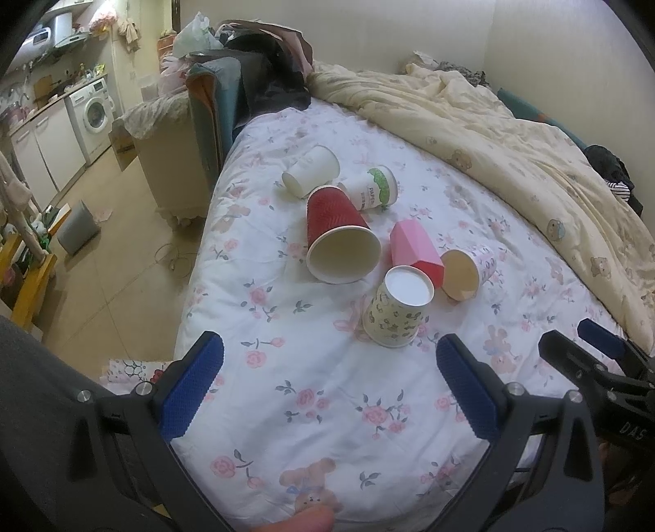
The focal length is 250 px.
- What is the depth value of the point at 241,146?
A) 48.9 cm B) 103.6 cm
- A
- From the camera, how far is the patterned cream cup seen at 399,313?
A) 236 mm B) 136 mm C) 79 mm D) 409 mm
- A
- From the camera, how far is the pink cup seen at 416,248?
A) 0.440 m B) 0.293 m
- B
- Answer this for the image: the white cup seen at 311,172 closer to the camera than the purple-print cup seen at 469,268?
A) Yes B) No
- B
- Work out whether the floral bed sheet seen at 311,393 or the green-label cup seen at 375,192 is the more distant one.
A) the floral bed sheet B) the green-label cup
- B
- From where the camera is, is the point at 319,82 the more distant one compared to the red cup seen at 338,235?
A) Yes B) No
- A
